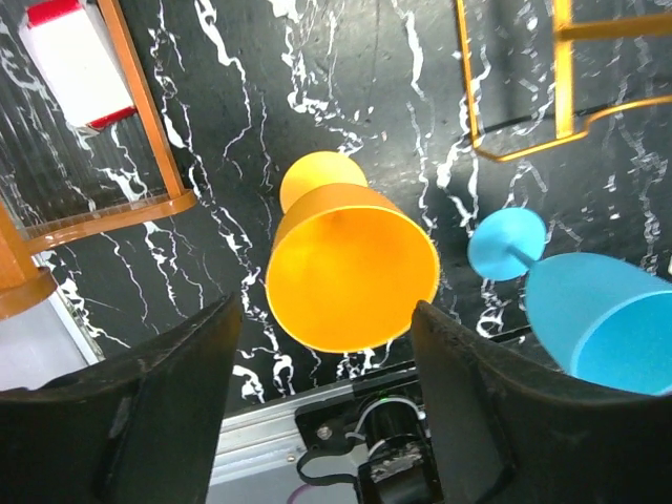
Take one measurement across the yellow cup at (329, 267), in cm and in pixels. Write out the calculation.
True size ≈ 8.0 cm
Opposite edges: (277, 320), (392, 205)
Size in the image = √((392 - 277)² + (320 - 205)²) = 163 px
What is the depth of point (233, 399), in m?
0.431
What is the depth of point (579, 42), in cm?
32.2
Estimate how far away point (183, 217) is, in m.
0.349
